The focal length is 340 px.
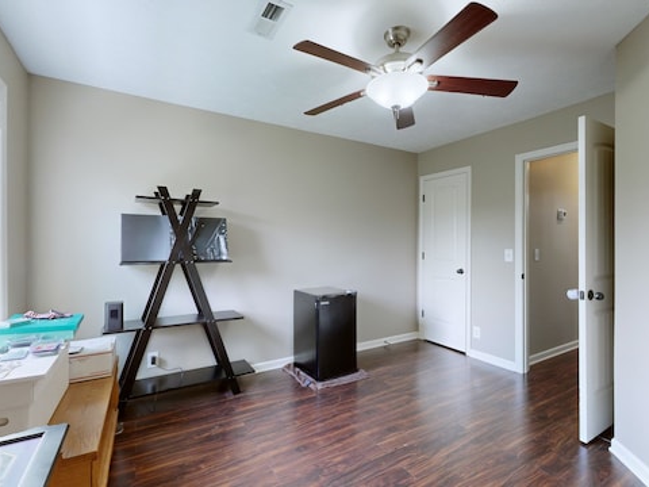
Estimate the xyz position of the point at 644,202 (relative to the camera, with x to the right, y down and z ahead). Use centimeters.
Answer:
(170, -22, 185)

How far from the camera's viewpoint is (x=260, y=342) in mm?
3289

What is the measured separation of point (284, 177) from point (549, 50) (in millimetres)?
2274

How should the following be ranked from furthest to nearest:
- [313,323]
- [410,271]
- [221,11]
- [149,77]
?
1. [410,271]
2. [313,323]
3. [149,77]
4. [221,11]

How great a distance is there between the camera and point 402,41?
6.31ft

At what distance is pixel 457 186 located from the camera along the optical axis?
13.0ft

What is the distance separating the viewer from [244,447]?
2099 millimetres

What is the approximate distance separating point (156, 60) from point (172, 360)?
7.48 ft

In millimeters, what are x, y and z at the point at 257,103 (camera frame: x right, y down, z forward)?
(-565, -1175, 2864)

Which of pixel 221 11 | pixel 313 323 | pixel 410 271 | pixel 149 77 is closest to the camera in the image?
pixel 221 11

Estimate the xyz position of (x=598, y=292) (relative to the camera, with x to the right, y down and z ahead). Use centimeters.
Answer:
(172, 31, 218)

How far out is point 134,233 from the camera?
8.26 feet

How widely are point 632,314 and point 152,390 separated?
10.3 ft

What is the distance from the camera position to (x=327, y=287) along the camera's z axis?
144 inches

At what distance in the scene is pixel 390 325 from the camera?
4.19 m

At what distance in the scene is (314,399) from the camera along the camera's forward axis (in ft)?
8.95

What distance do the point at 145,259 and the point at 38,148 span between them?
1072 mm

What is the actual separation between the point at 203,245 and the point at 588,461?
2.92 m

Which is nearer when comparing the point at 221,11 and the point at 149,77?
the point at 221,11

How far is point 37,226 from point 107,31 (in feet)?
4.73

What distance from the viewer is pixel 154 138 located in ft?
9.19

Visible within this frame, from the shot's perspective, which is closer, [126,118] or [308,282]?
[126,118]

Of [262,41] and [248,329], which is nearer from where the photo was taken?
[262,41]
